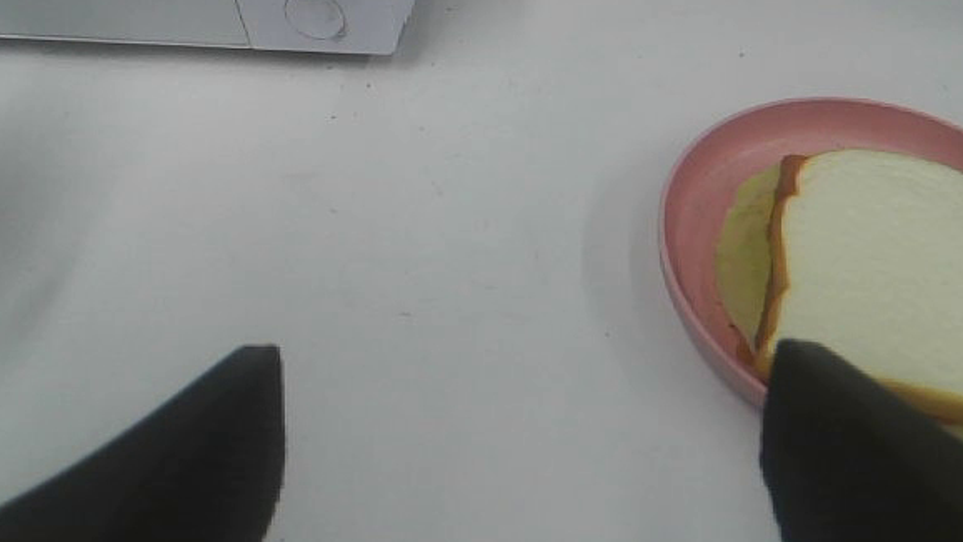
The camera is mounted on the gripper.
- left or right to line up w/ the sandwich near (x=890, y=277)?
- That's right.
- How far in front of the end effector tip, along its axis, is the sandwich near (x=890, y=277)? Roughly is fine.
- About 0.23 metres.
